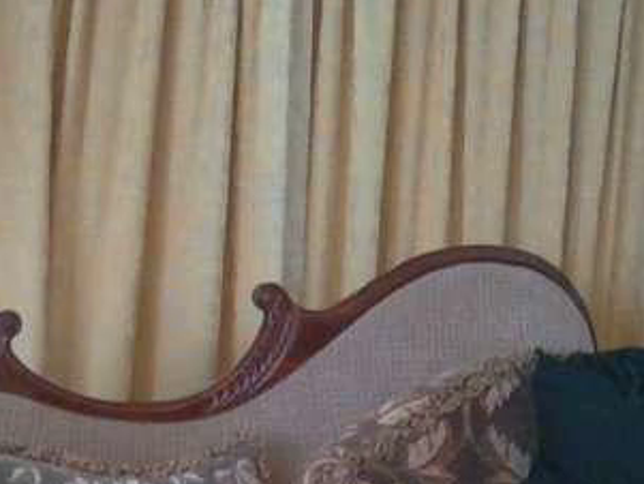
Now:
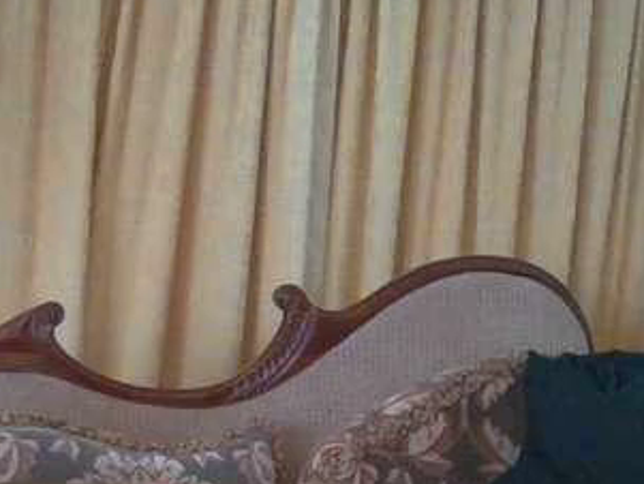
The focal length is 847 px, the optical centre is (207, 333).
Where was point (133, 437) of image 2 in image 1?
[103, 460]
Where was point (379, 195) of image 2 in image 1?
[360, 182]
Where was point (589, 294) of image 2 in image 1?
[583, 283]
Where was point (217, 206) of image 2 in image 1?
[186, 198]
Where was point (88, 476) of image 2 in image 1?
out of view
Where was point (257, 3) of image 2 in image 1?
out of view
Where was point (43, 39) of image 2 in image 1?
out of view
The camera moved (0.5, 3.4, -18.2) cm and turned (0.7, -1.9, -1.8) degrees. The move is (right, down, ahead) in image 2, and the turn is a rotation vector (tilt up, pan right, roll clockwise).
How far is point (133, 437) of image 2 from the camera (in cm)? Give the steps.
In image 1: (103, 460)
Lens distortion: small
Corrected for the turn = (103, 460) rotated by (-0.7, 1.9, 1.8) degrees = (127, 467)
Shift in y = 467 - 437 = 30 px
Pixels from centre = 467 - 333 = 134 px
Depth = (focal length * move down - pixels from centre * move ahead) / shift = (847 * 3.4 - 134 * (-18.2)) / 30 = (2879.8 - (-2438.8)) / 30 = 5318.6 / 30 = 177.3 cm
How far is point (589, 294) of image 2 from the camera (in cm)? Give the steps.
In image 1: (583, 283)
Lens distortion: small
Corrected for the turn = (583, 283) rotated by (-0.7, 1.9, 1.8) degrees = (618, 305)
Shift in x = 618 - 589 = 29 px
Pixels from centre = 618 - 207 = 411 px
Depth = (focal length * move right - pixels from centre * move ahead) / shift = (847 * 0.5 - 411 * (-18.2)) / 29 = (423.5 - (-7480.2)) / 29 = 7903.7 / 29 = 272.5 cm
